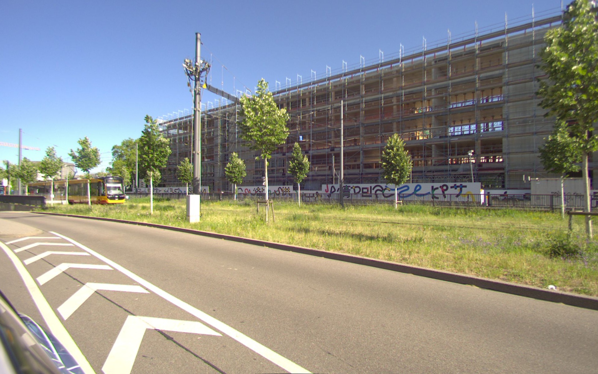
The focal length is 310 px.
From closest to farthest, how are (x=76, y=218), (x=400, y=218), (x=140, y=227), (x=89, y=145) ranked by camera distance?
(x=140, y=227) < (x=400, y=218) < (x=76, y=218) < (x=89, y=145)

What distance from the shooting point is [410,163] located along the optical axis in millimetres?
24605

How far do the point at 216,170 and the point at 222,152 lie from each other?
570 centimetres

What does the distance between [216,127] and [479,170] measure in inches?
2045

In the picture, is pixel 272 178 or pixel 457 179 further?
pixel 272 178

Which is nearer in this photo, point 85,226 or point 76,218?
point 85,226

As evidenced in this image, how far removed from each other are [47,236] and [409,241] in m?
12.3

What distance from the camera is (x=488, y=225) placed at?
14.4 metres

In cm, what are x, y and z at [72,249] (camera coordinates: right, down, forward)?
(-588, 164, 825)

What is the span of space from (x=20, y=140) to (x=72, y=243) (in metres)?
44.3

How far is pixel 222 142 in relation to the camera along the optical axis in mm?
71354

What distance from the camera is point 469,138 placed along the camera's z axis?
38.3m

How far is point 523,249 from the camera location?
6.99 meters

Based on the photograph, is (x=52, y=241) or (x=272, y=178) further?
(x=272, y=178)

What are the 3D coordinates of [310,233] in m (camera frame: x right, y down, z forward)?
(0.51, 1.48, 9.84)

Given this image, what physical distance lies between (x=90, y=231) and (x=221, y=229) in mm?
5644

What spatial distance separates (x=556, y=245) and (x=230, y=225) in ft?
33.0

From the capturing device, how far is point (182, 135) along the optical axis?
78792 mm

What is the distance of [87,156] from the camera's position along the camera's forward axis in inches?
979

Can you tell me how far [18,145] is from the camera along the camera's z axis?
4097cm

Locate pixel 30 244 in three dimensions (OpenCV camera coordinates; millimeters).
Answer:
(-7774, 1677, 9151)

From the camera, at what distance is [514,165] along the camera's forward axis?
36.8 m

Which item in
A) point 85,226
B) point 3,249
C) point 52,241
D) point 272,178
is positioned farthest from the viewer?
point 272,178
